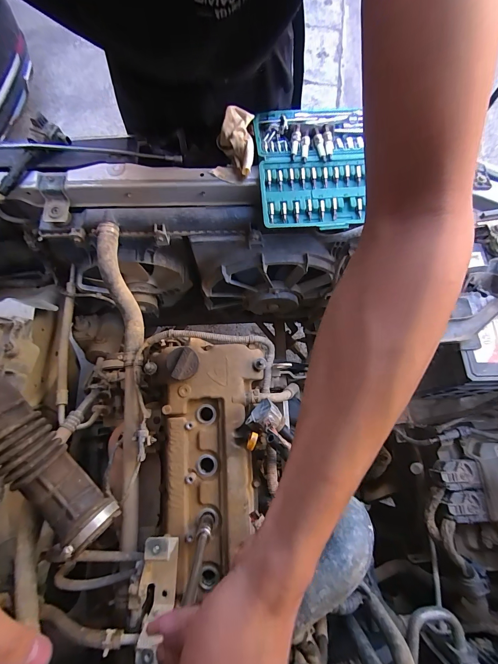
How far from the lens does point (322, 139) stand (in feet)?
1.806

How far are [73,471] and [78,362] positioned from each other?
605 mm

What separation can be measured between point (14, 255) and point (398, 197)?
3.061 ft

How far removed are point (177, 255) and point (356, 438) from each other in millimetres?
583

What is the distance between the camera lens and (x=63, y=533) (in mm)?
419

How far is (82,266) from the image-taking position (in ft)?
2.230

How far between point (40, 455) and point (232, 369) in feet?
0.979

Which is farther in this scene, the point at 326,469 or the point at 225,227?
the point at 225,227

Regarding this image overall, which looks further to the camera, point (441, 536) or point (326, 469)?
point (441, 536)

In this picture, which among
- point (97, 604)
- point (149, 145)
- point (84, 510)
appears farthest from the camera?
point (97, 604)

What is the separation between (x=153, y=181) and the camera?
572mm

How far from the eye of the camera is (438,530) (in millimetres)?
500

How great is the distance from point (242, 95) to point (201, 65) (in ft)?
0.641

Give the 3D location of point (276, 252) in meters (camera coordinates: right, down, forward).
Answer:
(0.055, -0.157, 0.607)

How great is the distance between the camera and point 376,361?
0.193m

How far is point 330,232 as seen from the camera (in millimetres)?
549

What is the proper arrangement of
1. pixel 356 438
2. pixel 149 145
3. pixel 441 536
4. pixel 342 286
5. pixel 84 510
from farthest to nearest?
pixel 149 145, pixel 441 536, pixel 84 510, pixel 342 286, pixel 356 438

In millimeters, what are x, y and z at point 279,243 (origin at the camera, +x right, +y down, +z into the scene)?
(59, -174, 603)

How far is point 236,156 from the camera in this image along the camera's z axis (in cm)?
55.4

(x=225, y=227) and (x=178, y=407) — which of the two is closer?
(x=178, y=407)

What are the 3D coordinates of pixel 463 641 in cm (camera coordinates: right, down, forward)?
(30.6, 44.2, 44.0)

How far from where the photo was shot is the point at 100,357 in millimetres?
898

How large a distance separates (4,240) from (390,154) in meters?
0.925
